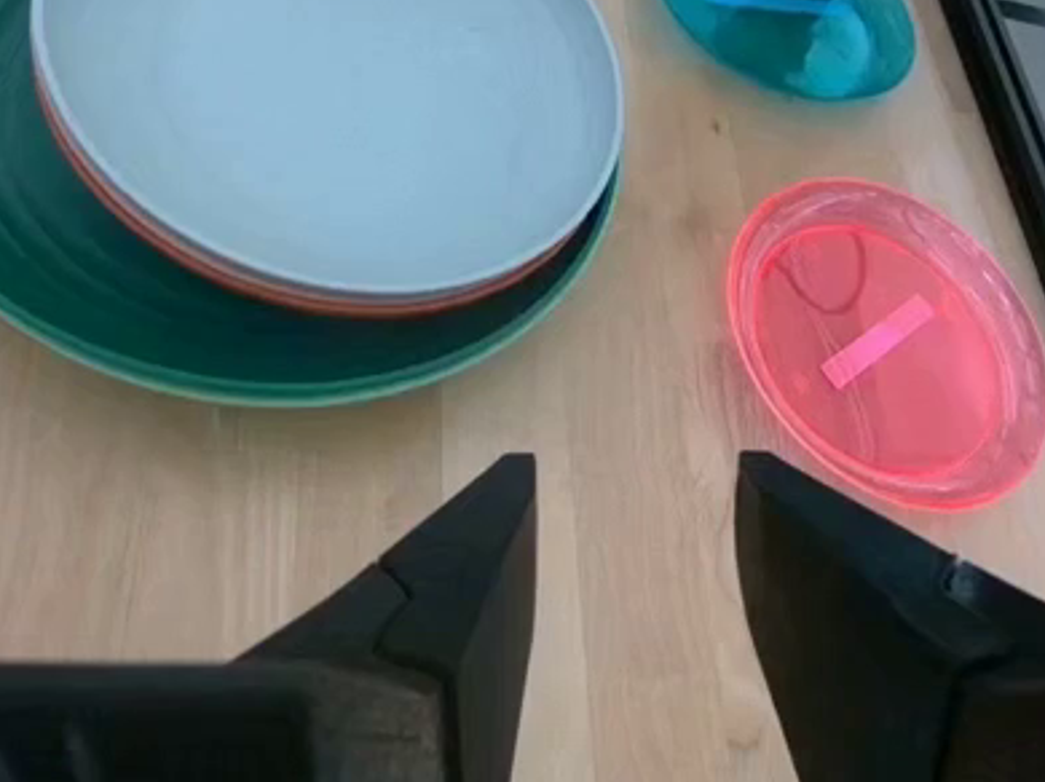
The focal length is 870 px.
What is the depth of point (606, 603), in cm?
28.9
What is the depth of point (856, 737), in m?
0.073
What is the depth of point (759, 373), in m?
0.341
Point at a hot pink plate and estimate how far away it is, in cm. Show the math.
Position in the image: (885, 346)
Edges: (756, 210), (1022, 475)
Size in the image = sqrt((1022 - 756)^2 + (475 - 210)^2) = 375 px
Real size: about 15.3 cm
Distance from the camera = focal length * real size / size in the image = 870 * 15.3 / 375 = 35.5 cm
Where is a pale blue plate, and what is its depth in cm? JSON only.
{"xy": [325, 68], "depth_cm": 30.1}
